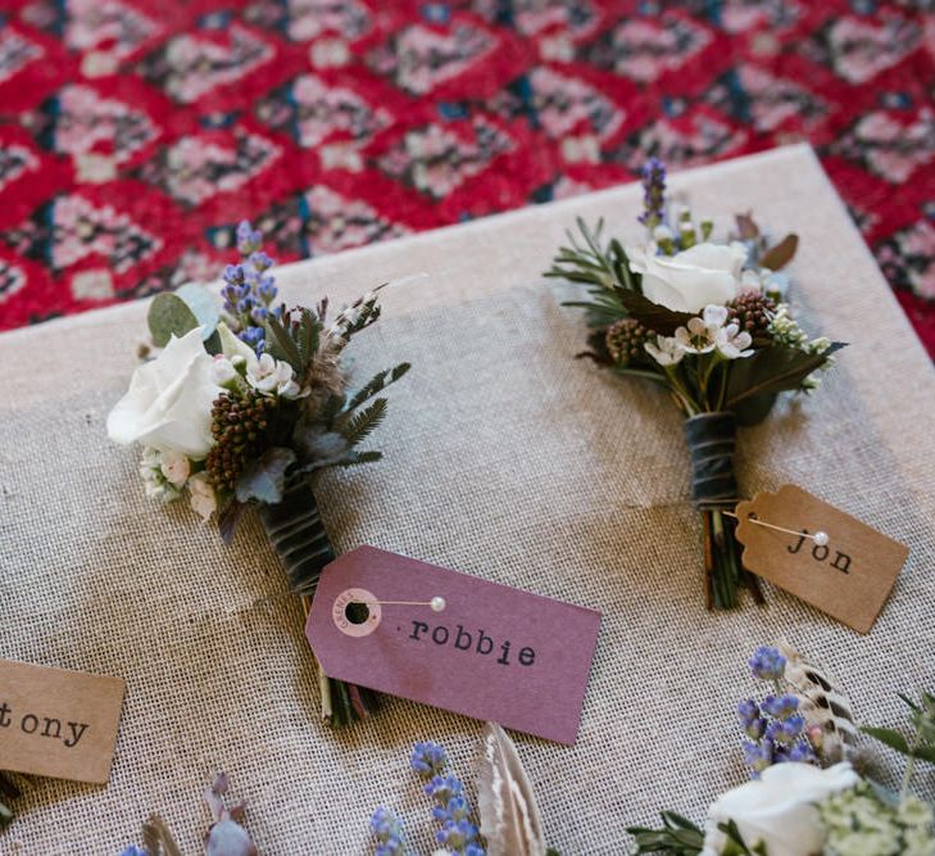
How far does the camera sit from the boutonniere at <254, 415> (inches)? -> Roughly 15.8 in
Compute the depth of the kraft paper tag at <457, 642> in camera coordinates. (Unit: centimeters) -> Roughly 42.1 cm
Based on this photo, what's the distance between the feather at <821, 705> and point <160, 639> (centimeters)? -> Roughly 18.3 cm
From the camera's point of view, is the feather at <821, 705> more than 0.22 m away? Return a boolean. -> True
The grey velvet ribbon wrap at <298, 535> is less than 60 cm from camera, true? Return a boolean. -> True
